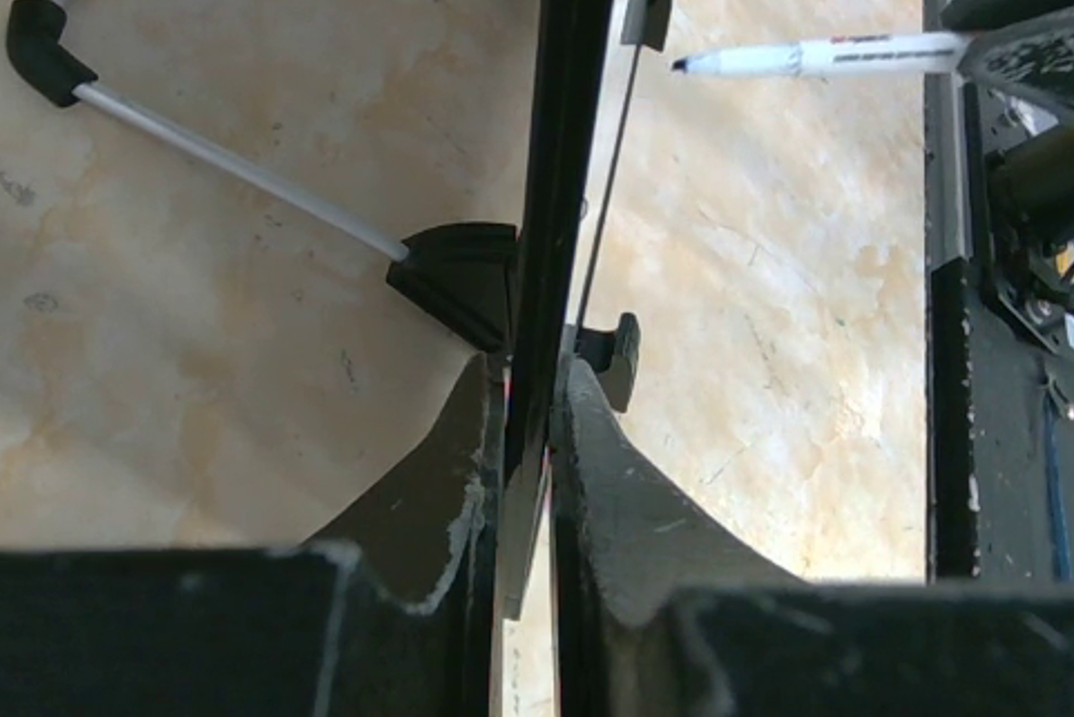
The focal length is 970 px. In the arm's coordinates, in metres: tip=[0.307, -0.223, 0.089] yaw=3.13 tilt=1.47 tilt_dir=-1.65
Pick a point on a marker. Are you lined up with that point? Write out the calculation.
Marker: pixel (925, 54)
Going straight down, the gripper lands at: (308, 522)
Offset right in the image ≈ 0.111 m
Offset up in the image ≈ 0.116 m
Image right, in the arm's axes = (cos(yaw), sin(yaw)) = (cos(3.13), sin(3.13)) = (-1.000, 0.012)
Image up, in the arm's axes = (-sin(yaw), cos(yaw)) = (-0.012, -1.000)
Move = offset right · image right + offset up · image up = 0.111 · (-1.000, 0.012) + 0.116 · (-0.012, -1.000) = (-0.112, -0.115) m
Target = tip + move = (0.307, -0.223) + (-0.112, -0.115) = (0.195, -0.338) m
Distance to move = √((-0.112)² + (-0.115)²) = 0.161 m
Lined up (within 0.02 m)? 0.161 ≥ 0.02, so no
